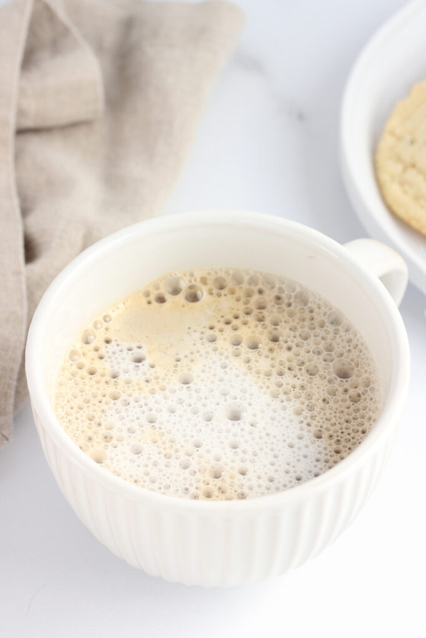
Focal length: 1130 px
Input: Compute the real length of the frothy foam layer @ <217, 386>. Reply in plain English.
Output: The longest side of the frothy foam layer @ <217, 386> is approximately 93 millimetres.
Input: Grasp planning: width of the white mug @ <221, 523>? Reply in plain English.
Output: Side to side, the width of the white mug @ <221, 523> is about 101 millimetres.
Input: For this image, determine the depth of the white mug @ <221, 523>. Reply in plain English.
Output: From the lens, the white mug @ <221, 523> is about 278 millimetres away.
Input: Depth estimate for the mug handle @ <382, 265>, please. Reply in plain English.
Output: From the lens, the mug handle @ <382, 265> is about 337 millimetres away.
